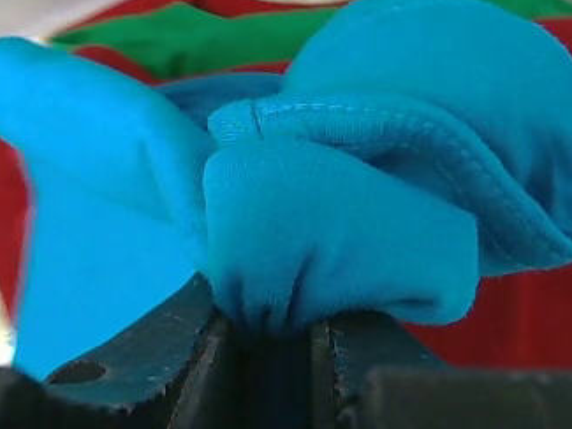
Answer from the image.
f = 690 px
The distance between the camera and the spot at pixel [215, 257] comes out to 10.4 cm.
Measured from the camera, the farther of the spot at pixel [183, 9] and the spot at pixel [333, 203] is the spot at pixel [183, 9].
The distance from the camera to the spot at pixel [557, 189] is 13.1 cm.
